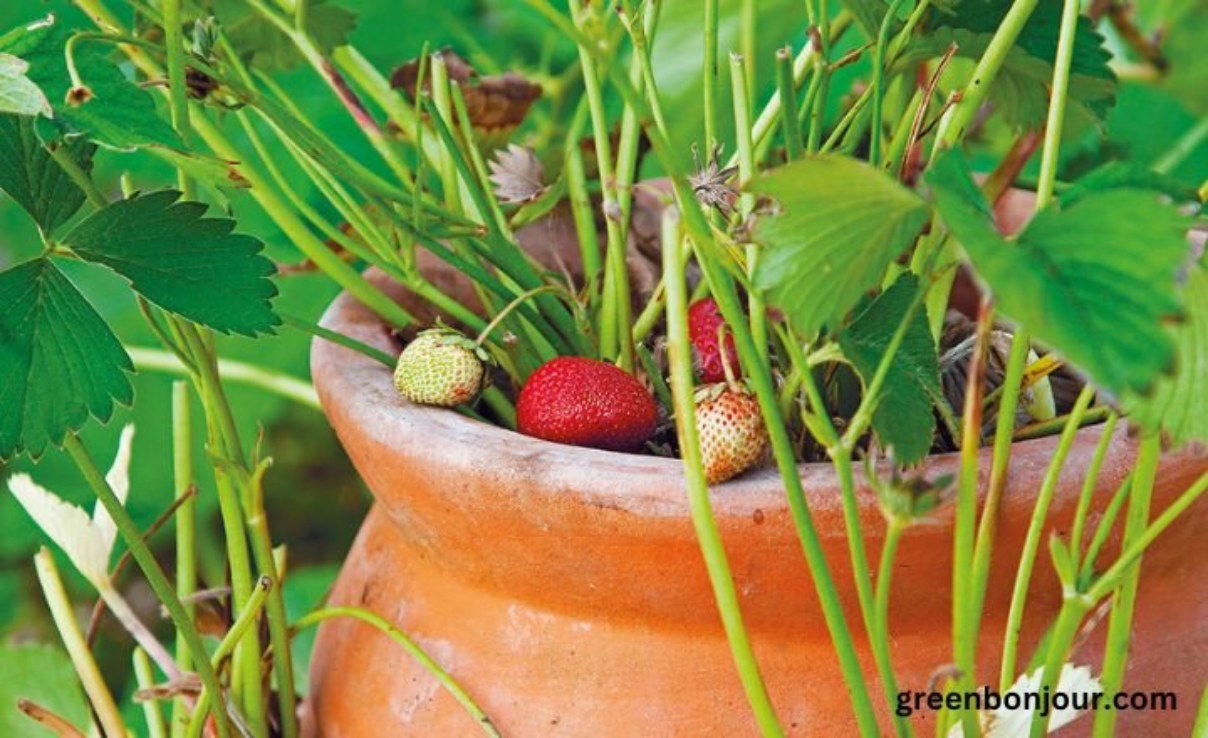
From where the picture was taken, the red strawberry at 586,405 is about 0.54 meters away.
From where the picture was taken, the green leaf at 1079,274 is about 0.40 meters away.
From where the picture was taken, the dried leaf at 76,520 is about 0.58 meters away.
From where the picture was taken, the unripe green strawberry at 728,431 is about 0.50 meters away.
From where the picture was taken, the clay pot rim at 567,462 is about 0.51 meters away.
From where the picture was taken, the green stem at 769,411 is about 0.44 meters away.
